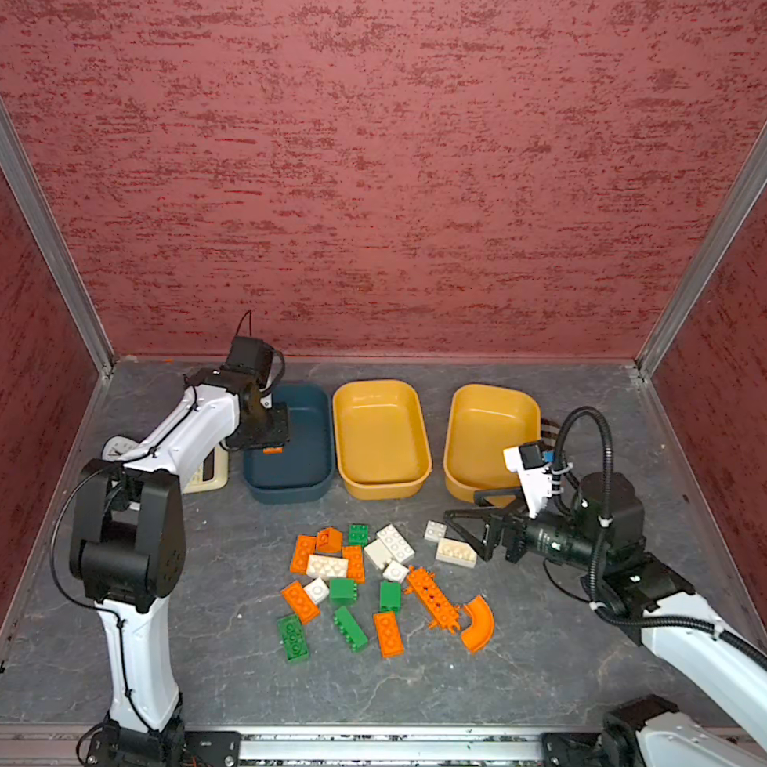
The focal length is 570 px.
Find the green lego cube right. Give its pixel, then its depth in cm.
(389, 595), 87.9 cm
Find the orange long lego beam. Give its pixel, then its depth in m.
(422, 585), 0.904 m
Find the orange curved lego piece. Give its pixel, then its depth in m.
(479, 634), 0.861 m
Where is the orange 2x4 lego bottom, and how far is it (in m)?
(389, 642), 0.852 m
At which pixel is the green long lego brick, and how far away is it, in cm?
(351, 629), 84.6 cm
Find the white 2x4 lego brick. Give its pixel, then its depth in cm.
(389, 544), 94.8 cm
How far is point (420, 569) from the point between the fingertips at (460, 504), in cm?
18.8
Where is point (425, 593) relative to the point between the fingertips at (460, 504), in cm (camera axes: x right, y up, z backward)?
-3.4, -15.8, -10.8
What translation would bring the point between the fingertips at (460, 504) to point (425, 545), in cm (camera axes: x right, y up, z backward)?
-2.7, -9.7, -17.2
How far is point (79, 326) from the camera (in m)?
1.180
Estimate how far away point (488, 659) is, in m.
0.849
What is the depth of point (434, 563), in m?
0.943
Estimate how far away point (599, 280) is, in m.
1.127
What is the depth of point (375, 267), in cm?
109.9
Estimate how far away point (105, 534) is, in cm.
54.5
